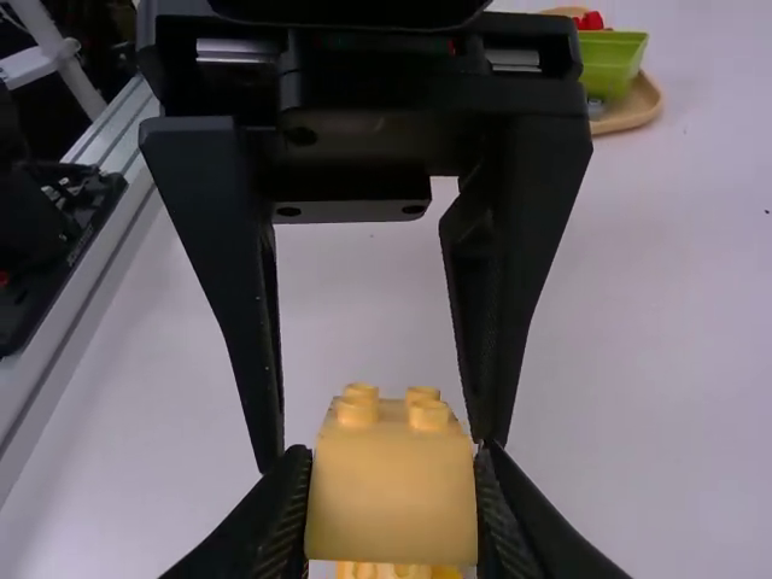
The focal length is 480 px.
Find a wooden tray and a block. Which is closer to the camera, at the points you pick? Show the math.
Wooden tray: at (639, 109), depth ≈ 39.9 cm
Block: at (392, 477), depth ≈ 8.7 cm
Compare the depths: 8.7 < 39.9
Answer: block
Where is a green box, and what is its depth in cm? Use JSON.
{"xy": [612, 54], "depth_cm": 40.6}
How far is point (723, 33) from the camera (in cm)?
46.5
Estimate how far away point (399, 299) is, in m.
0.32
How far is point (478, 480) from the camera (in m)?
0.09
